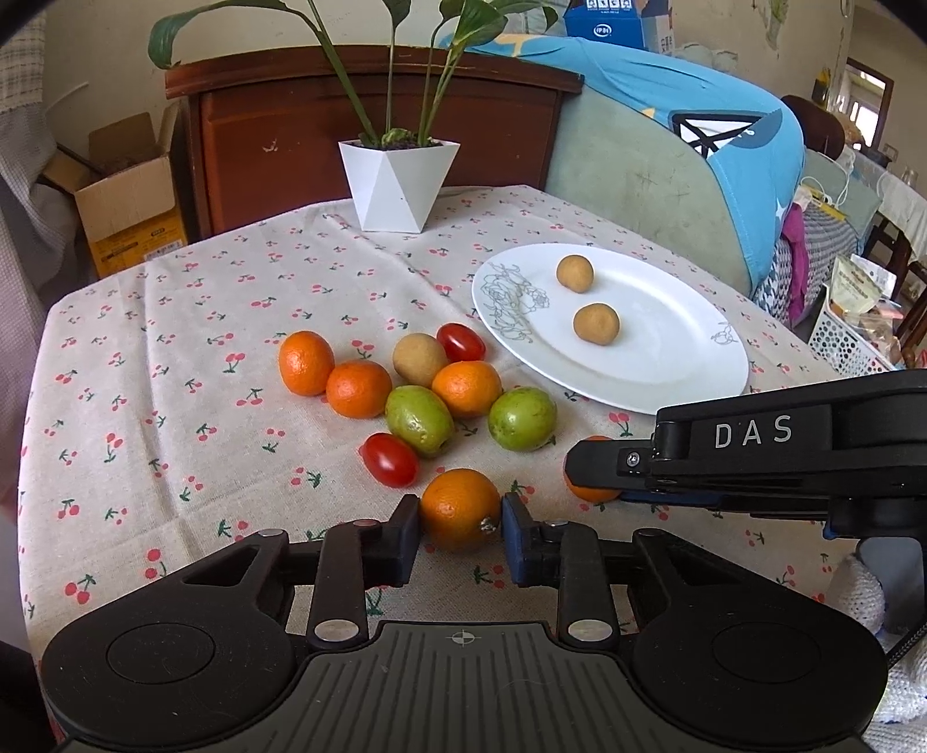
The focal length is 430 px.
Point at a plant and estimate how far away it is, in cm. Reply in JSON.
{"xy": [398, 182], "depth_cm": 33.2}
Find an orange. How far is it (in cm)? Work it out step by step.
Position in the image: (459, 509)
Edges: (455, 469), (468, 549)
Span in pixels = √((468 − 455)² + (549 − 469)²) = 81 px
Physical span ≈ 2.9 cm
Distance = focal length × physical span ÷ span in pixels = 430 × 2.9 ÷ 81 = 15.4 cm
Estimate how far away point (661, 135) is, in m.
0.401
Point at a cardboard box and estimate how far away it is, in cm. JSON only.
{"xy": [124, 203], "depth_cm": 33.5}
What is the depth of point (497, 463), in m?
0.195
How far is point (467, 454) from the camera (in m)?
0.196
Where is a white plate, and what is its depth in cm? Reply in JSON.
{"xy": [683, 354], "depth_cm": 27.1}
